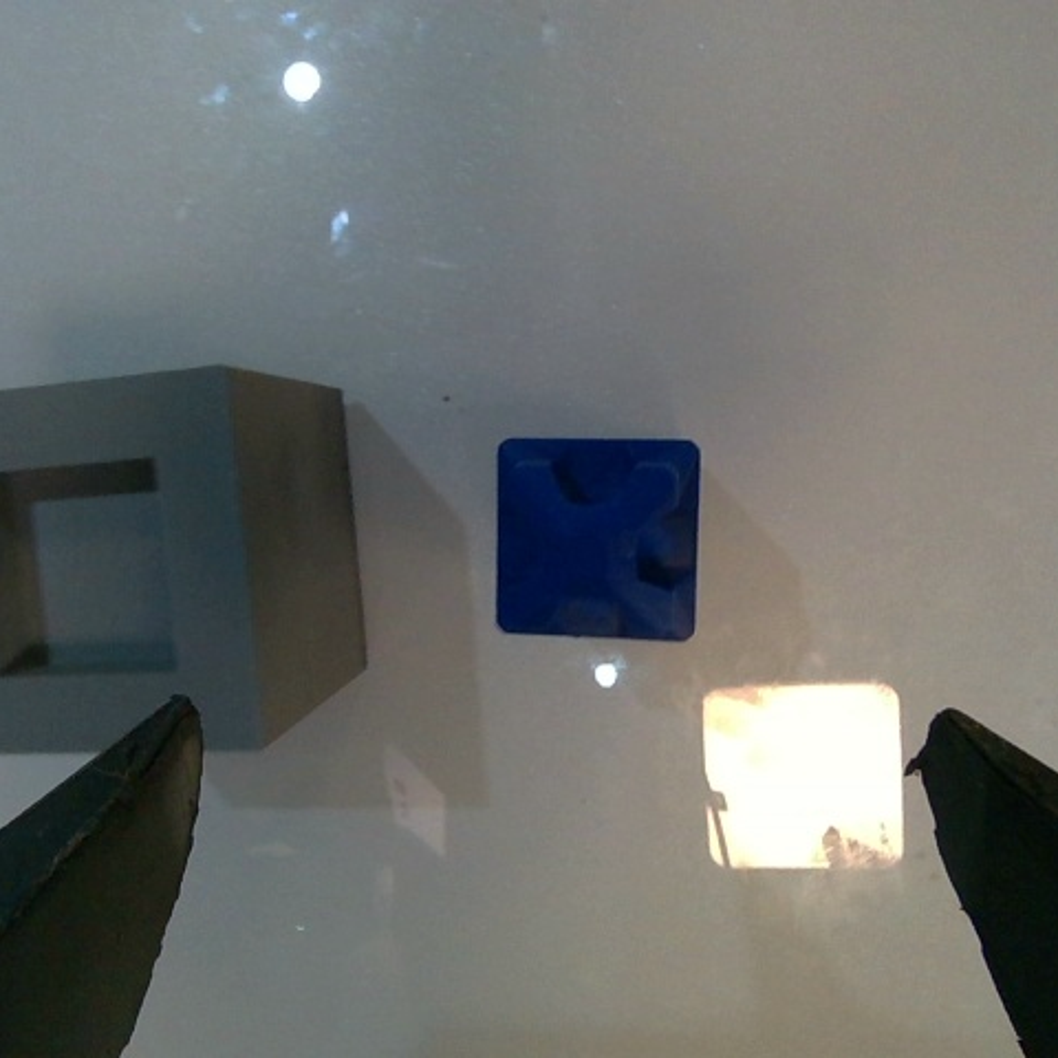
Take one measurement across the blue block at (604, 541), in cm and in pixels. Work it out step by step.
Real size ≈ 4.2 cm
Edges: (497, 541), (697, 541)
Size in pixels = 697 - 497 = 200 px
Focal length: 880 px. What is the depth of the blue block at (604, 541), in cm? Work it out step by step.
Depth = focal length * real size / size in pixels = 880 * 4.2 / 200 = 18.5 cm
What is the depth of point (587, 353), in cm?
26.0
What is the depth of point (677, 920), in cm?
27.0
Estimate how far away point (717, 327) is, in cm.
25.3
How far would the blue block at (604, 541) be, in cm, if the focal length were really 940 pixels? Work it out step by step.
Depth = focal length * real size / size in pixels = 940 * 4.2 / 200 = 19.7 cm
